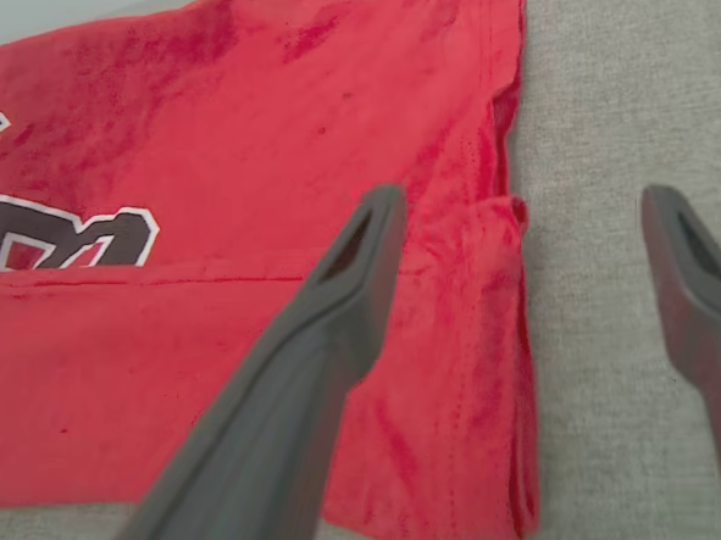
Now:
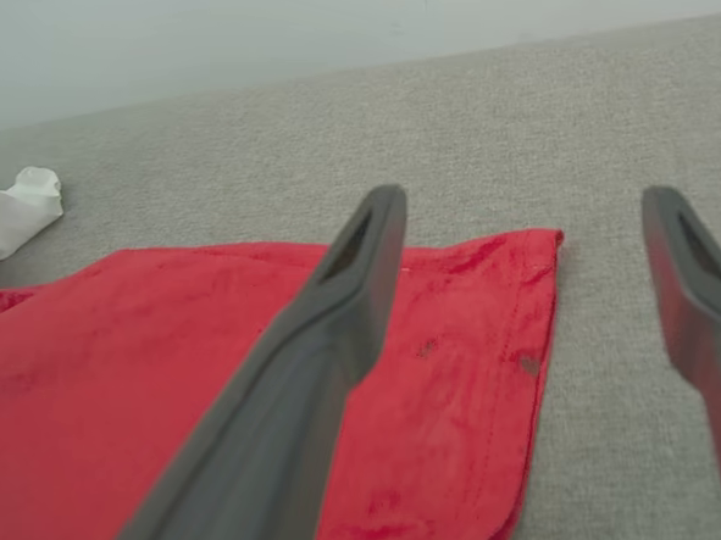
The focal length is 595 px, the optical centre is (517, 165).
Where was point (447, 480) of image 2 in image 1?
[415, 409]
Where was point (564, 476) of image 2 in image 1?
[555, 402]
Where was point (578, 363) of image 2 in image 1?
[578, 266]
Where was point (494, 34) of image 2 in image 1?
out of view
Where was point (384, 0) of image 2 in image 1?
out of view
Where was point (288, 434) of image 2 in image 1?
on the gripper
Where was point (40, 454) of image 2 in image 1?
out of view
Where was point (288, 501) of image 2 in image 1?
on the gripper
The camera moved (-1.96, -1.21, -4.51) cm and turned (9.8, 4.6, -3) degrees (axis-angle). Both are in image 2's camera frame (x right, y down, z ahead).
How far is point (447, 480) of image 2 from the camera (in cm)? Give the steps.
In image 1: (415, 409)
Lens distortion: small
Without the rotation = (415, 409) rotated by (-9.8, -4.6, 3) degrees = (336, 537)
Disparity in x = 336 − 447 = -111 px
Pixels from centre = 336 − 517 = -181 px
Depth = (focal length × move right − pixels from centre × move ahead) ÷ disparity = (595 × (-1.96) − (-181) × (-4.51)) ÷ (-111) = (-1166.2 − 816.31) ÷ (-111) = -1982.51 ÷ (-111) = 17.9 cm
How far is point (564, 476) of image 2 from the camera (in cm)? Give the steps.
In image 1: (555, 402)
Lens distortion: small
Without the rotation = (555, 402) rotated by (-9.8, -4.6, 3) degrees = (492, 530)
Disparity in x = 492 − 564 = -72 px
Pixels from centre = 492 − 517 = -25 px
Depth = (focal length × move right − pixels from centre × move ahead) ÷ disparity = (595 × (-1.96) − (-25) × (-4.51)) ÷ (-72) = (-1166.2 − 112.75) ÷ (-72) = -1278.95 ÷ (-72) = 17.8 cm
